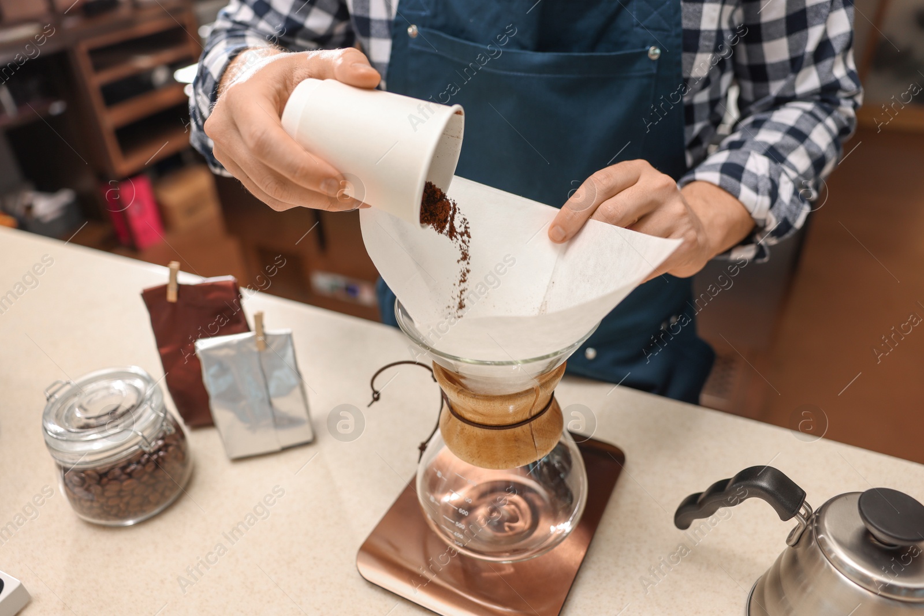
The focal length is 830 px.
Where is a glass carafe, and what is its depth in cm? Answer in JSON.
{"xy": [500, 455], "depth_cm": 60.5}
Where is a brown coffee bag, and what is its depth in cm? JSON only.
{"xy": [184, 333], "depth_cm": 74.6}
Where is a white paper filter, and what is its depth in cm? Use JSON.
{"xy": [509, 273], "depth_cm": 64.9}
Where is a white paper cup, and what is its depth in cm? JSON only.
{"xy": [378, 140], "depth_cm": 53.4}
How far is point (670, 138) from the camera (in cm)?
82.0
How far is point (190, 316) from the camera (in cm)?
74.1
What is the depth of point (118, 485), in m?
0.666
